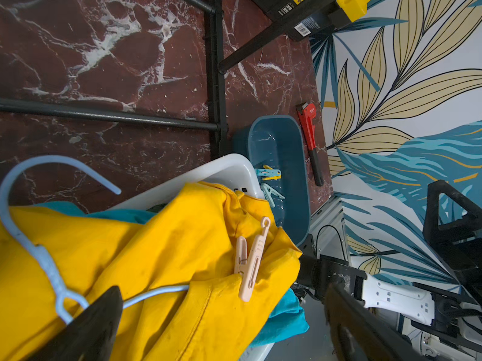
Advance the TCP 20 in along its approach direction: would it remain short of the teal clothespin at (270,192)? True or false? False
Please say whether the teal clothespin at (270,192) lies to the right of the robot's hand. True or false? True
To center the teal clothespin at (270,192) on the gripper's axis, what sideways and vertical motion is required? Right by 3.9 in; down by 5.5 in
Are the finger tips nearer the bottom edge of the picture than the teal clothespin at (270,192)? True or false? True
